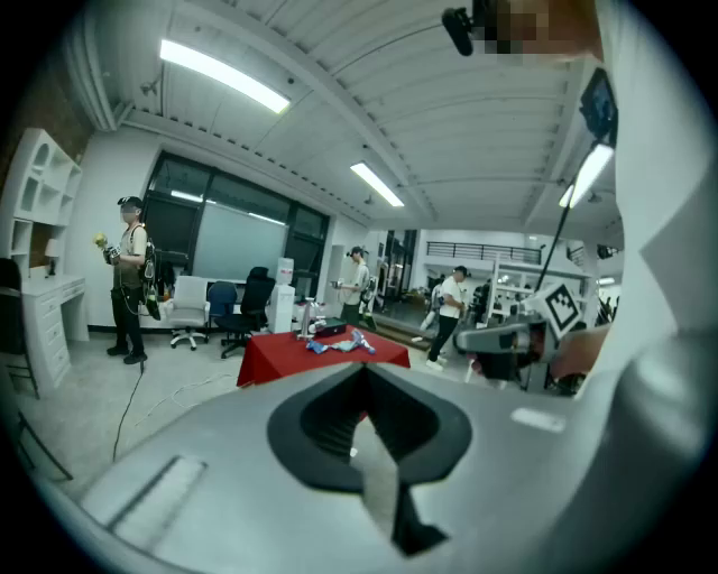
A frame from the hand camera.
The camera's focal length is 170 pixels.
[request] Please tell me whether the surface at (295,249) or the table at (281,357) is farther from the camera.
[reply] The surface at (295,249) is more distant.
[request] Please tell me whether the surface at (381,345) or the surface at (331,144) is farther from the camera.
[reply] The surface at (331,144) is more distant.
[request] Please tell me whether the surface at (285,290) or the surface at (343,195) is farther from the camera.
[reply] The surface at (343,195) is more distant.
[request] Please tell me whether the surface at (438,150) or the surface at (325,160) is farther from the camera.
[reply] The surface at (325,160) is more distant.
